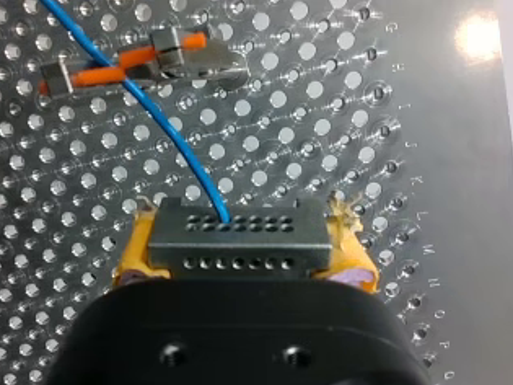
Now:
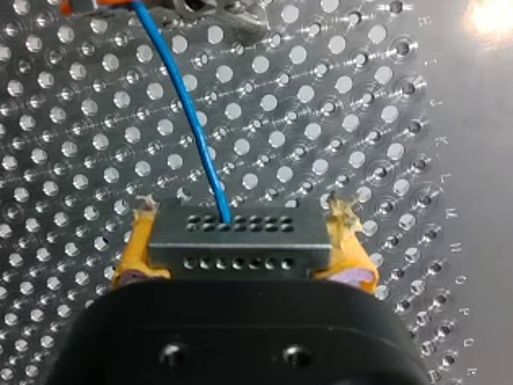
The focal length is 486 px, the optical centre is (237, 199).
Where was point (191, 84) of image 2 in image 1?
[176, 125]
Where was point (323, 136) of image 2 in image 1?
[303, 175]
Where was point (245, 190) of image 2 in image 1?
hidden
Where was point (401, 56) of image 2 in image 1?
[376, 100]
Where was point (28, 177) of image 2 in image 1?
[18, 214]
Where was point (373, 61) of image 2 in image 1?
[349, 105]
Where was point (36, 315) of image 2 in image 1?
[25, 350]
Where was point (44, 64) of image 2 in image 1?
[34, 107]
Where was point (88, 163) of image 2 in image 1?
[77, 202]
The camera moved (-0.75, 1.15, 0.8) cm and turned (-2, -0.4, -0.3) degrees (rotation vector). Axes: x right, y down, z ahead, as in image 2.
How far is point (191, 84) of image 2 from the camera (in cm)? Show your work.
Same point in image 1: (176, 125)
Lens distortion: small
With the camera's turn undone = (176, 125) rotated by (2, 0.4, 0.3) degrees = (180, 107)
Disparity in y = 107 − 84 = 23 px
Pixels from centre = 107 − 199 = -92 px
Depth = (focal length × move down − pixels from centre × move ahead) / disparity = (486 × 1.15 − (-92) × 0.8) / 23 = (558.9 − (-73.6)) / 23 = 632.5 / 23 = 27.5 cm
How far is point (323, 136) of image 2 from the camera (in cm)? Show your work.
Same point in image 1: (303, 175)
Lens distortion: small
With the camera's turn undone = (303, 175) rotated by (2, 0.4, 0.3) degrees = (307, 158)
Disparity in y = 158 − 136 = 22 px
Pixels from centre = 158 − 199 = -41 px
Depth = (focal length × move down − pixels from centre × move ahead) / disparity = (486 × 1.15 − (-41) × 0.8) / 22 = (558.9 − (-32.8)) / 22 = 591.7 / 22 = 26.9 cm
